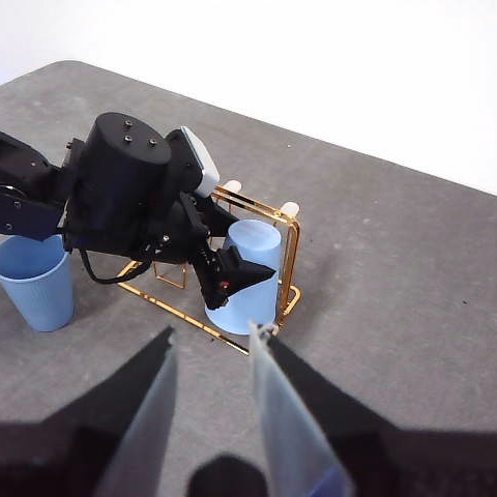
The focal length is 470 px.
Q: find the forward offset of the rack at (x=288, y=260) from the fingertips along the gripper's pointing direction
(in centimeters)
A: 36.6 centimetres
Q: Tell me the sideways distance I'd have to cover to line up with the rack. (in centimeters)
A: right: 7.6 centimetres
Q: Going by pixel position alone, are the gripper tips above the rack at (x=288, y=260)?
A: no
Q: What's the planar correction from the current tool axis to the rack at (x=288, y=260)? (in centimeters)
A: right: 7.6 centimetres / down: 13.1 centimetres
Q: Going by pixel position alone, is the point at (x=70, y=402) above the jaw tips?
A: no
